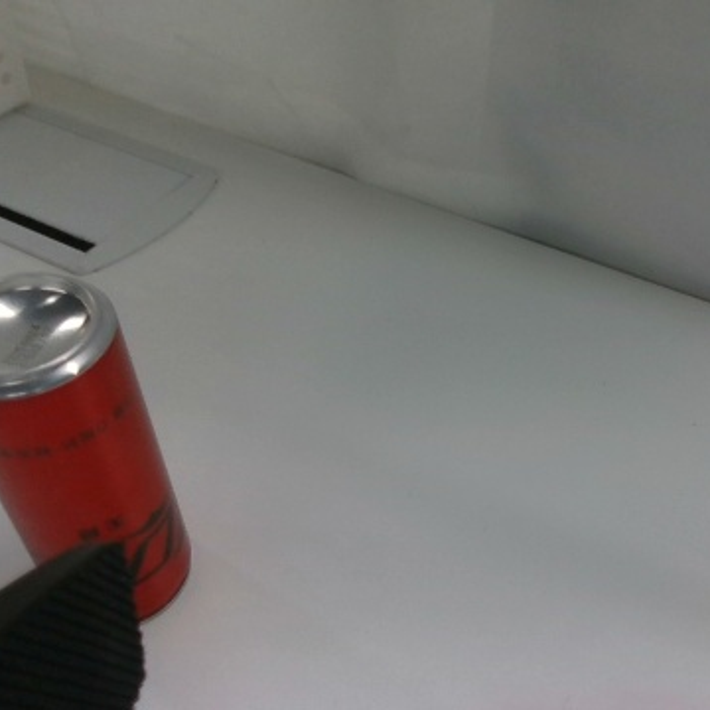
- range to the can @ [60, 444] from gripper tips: 215 millimeters
